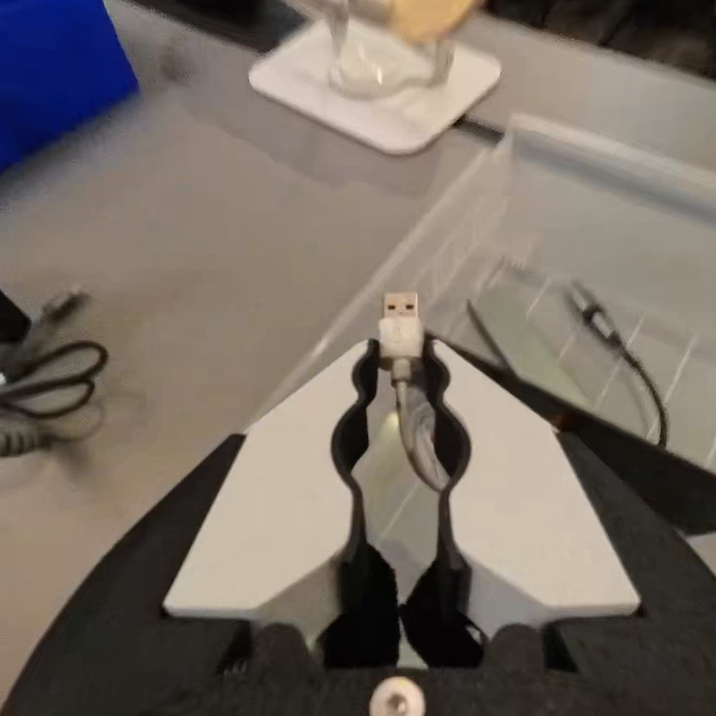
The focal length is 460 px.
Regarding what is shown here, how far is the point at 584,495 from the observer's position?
2.95 inches

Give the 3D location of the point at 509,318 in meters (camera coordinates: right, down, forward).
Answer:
(0.107, -0.027, 0.314)

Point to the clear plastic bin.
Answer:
(688, 223)

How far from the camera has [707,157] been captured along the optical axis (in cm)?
37.2

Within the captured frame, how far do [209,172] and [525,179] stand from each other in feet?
0.964

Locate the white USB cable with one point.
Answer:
(399, 327)

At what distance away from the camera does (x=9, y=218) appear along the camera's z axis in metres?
0.455

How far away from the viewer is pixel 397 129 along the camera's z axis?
0.441 metres

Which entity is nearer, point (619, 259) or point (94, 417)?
point (619, 259)

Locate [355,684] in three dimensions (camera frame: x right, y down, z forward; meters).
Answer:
(0.000, 0.037, 0.049)

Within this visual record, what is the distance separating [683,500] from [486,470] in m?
0.183

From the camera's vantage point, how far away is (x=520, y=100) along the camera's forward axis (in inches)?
17.57

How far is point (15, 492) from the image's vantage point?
312 mm

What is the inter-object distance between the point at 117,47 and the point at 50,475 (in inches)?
16.39

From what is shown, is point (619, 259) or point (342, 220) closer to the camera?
point (619, 259)

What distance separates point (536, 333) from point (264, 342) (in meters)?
0.192

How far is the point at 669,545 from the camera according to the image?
0.212 ft

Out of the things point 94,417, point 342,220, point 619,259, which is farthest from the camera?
point 342,220

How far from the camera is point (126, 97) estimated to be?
1.747 ft
